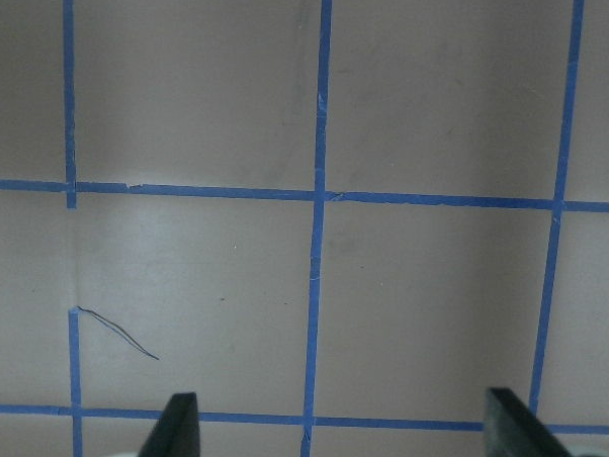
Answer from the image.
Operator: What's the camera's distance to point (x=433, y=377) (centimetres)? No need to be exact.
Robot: 49 centimetres
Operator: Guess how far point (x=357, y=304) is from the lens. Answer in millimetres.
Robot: 482 millimetres
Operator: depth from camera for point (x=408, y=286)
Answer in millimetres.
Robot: 479 millimetres
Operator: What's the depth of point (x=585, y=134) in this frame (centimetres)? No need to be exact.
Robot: 46 centimetres
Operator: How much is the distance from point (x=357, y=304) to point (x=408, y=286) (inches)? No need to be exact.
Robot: 2 inches
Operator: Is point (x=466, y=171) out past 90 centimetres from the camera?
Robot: No
